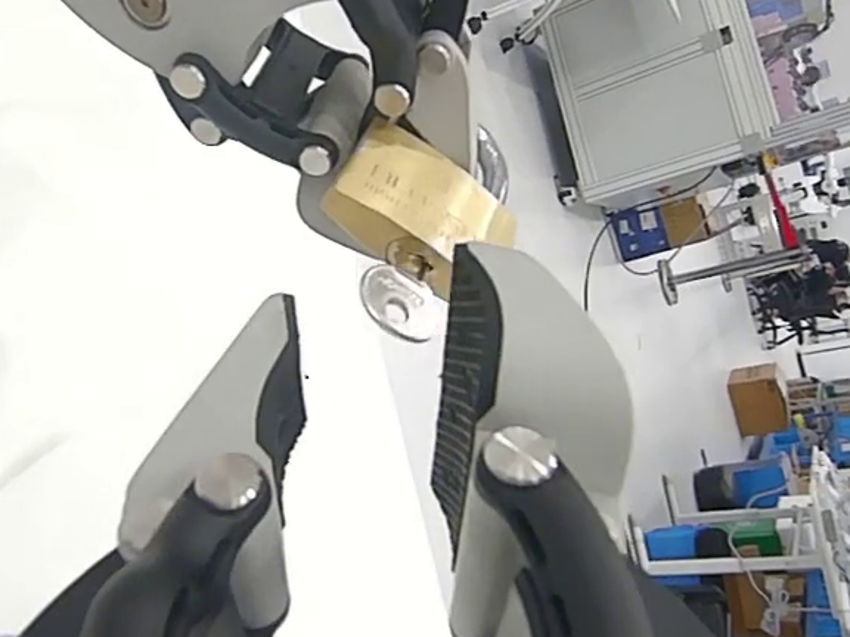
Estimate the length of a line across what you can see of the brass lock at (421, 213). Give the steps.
Actual size: about 2.8 cm
Opposite edges: (388, 262), (456, 164)
Size in the image = sqrt((456 - 388)^2 + (262 - 164)^2) = 119 px
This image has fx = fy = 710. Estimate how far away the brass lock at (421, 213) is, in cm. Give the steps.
Distance = focal length * actual size / size in the image = 710 * 2.8 / 119 = 16.7 cm
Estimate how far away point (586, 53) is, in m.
3.27
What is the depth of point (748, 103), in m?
2.88
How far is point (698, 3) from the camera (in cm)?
294.2
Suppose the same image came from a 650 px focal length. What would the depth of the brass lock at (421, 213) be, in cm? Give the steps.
Distance = focal length * actual size / size in the image = 650 * 2.8 / 119 = 15.3 cm
